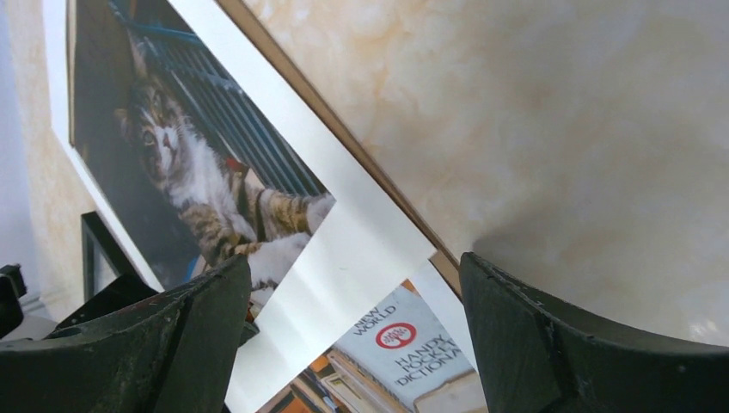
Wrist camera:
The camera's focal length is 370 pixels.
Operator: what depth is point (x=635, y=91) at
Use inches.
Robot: 4.1 inches
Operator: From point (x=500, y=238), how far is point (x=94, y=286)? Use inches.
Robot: 22.3 inches
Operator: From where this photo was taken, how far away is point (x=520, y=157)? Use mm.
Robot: 127 millimetres
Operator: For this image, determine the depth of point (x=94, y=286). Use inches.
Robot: 19.8 inches
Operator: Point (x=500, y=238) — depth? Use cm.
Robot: 14.0 centimetres
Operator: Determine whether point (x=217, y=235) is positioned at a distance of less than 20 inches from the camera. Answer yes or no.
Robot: yes
